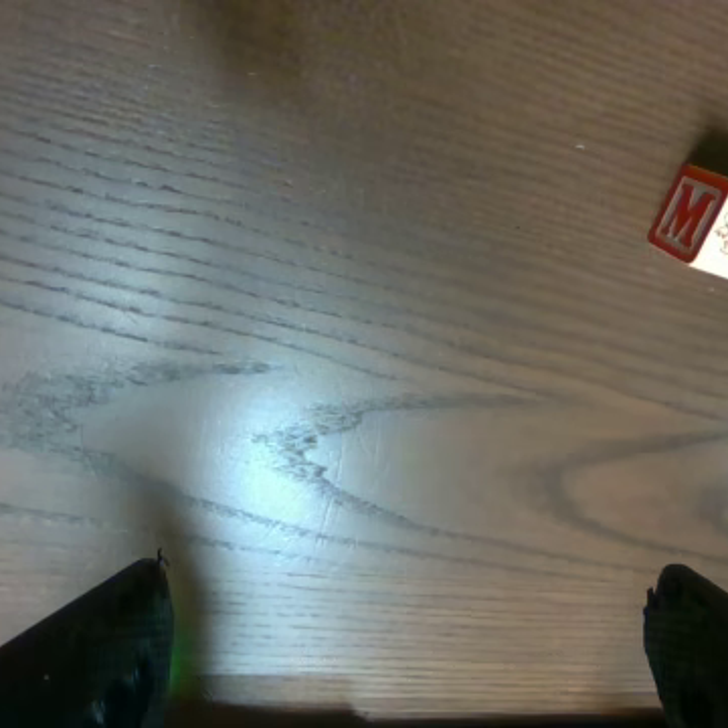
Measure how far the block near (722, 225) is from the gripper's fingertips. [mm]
175 millimetres
